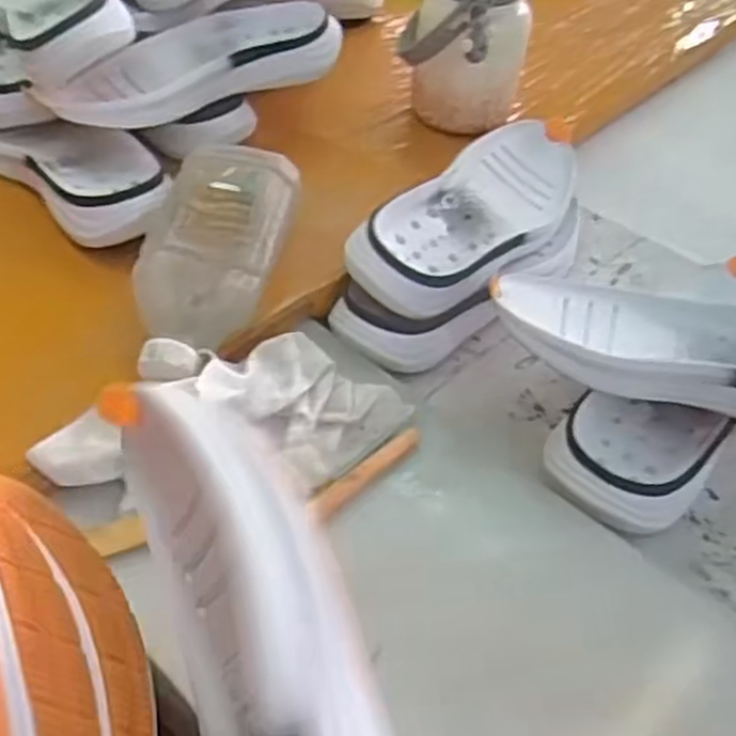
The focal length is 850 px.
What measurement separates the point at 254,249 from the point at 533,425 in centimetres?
23.6

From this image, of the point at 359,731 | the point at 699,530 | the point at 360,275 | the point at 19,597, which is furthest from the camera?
the point at 360,275

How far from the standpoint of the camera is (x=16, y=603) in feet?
0.944

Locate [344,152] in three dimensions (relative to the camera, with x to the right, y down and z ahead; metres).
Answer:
(-0.023, -0.205, 0.805)

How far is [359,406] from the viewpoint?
0.580 m

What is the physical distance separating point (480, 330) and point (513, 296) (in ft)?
0.286

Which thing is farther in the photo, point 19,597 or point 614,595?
point 614,595

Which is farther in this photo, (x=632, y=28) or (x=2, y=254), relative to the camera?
(x=632, y=28)

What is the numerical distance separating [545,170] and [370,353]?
24.6 centimetres

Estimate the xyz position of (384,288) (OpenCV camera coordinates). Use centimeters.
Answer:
(1.1, -5.8, 62.3)

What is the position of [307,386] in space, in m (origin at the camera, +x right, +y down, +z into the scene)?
(-0.041, 0.012, 0.576)

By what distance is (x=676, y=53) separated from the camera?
0.917 metres

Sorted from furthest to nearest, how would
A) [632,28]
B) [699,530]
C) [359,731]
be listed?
[632,28] > [699,530] > [359,731]

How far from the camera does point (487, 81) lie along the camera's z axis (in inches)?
29.90

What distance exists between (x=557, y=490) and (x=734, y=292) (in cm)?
24.3

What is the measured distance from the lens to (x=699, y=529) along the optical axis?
56.7 cm

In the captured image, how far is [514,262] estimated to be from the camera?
693 mm

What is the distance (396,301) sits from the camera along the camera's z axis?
2.038 feet

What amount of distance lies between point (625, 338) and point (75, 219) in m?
0.421

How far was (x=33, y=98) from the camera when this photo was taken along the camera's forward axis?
0.680m

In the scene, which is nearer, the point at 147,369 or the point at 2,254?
the point at 147,369

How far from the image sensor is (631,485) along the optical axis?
1.793 feet

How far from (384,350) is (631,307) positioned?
179 millimetres
